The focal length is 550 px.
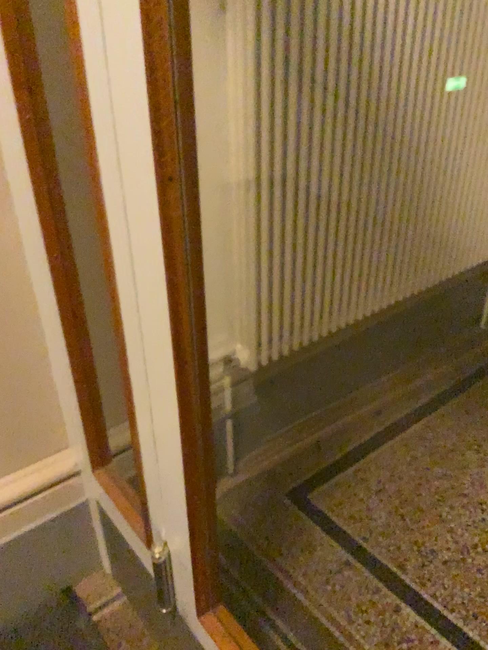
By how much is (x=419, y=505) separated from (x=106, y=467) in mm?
1048

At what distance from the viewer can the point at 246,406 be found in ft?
6.29

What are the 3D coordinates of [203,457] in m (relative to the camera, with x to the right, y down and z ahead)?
(-0.06, 0.22, 0.86)

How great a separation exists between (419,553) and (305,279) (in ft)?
2.95

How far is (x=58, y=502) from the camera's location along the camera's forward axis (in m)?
1.40

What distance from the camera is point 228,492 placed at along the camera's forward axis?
6.05 feet

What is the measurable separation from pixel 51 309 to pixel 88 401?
0.23 m

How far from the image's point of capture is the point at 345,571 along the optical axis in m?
1.58

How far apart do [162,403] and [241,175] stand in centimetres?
81

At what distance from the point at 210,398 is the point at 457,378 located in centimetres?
122

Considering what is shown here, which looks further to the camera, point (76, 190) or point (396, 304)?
point (396, 304)

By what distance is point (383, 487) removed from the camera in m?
1.86

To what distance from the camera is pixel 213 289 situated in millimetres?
1703

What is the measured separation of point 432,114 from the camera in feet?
6.04

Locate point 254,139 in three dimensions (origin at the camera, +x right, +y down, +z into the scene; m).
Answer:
(0.03, -0.47, 1.43)

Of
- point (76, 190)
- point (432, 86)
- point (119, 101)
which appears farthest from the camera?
point (432, 86)

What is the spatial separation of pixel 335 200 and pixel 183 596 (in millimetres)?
1180

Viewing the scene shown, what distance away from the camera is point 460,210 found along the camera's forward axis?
2.21m

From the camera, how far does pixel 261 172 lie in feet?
4.86

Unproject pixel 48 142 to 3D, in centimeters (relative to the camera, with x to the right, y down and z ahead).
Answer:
(-37, -33, 103)

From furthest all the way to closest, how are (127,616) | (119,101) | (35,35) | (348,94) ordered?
(348,94), (127,616), (35,35), (119,101)

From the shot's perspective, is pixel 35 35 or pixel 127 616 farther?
pixel 127 616

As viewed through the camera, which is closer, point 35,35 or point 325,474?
point 35,35
